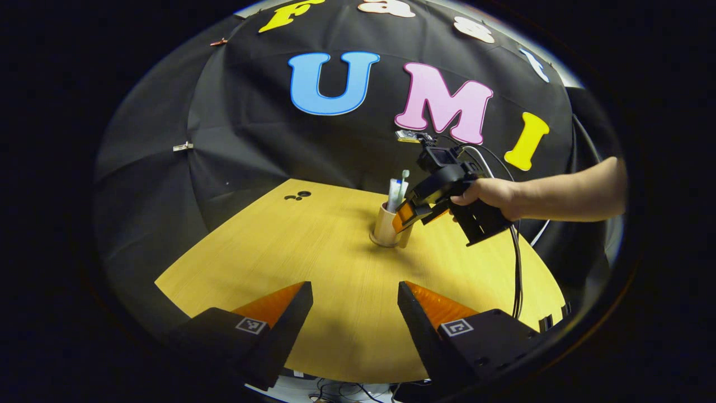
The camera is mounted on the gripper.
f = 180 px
Operator: How far from the camera would you say pixel (337, 329) is in cm?
Robot: That's 21.7 centimetres.
Operator: How far from the camera would you say pixel (471, 219) is in cm?
Robot: That's 25.0 centimetres.
Operator: How far from the camera would you say pixel (493, 252) is in cm?
Robot: That's 45.0 centimetres.
Operator: How far from the camera would you say pixel (500, 134) is in cm?
Robot: That's 50.3 centimetres.
Operator: How far from the camera would you say pixel (424, 105) is in cm?
Robot: That's 50.3 centimetres.
Operator: How far from the camera would you say pixel (446, 97) is in cm?
Robot: That's 47.1 centimetres.
